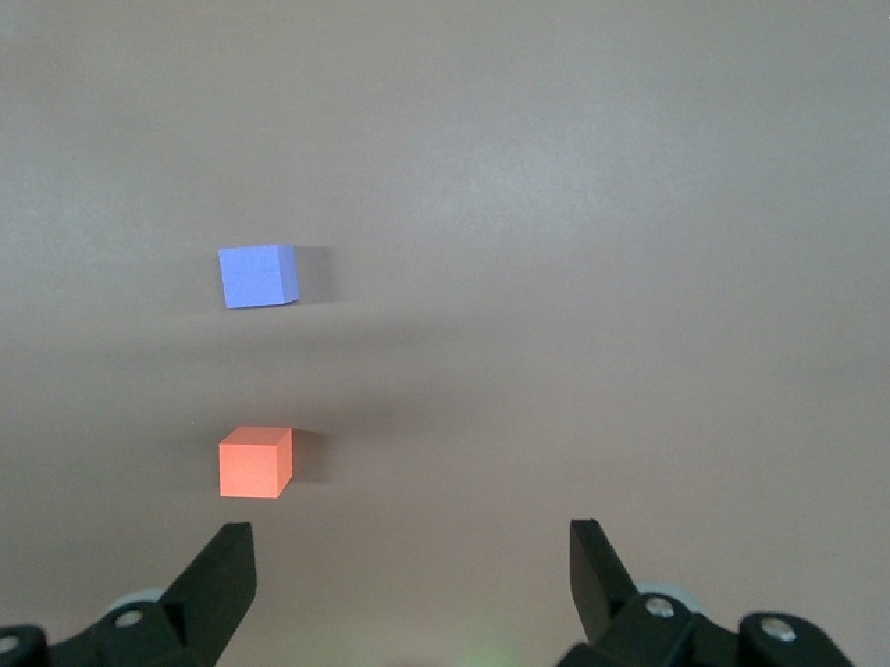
In image terms, the vertical direction the blue block at (257, 271) must move to reach the orange block at (255, 452) is down.
Answer: to be horizontally centred in the photo, the orange block at (255, 452) moves right.
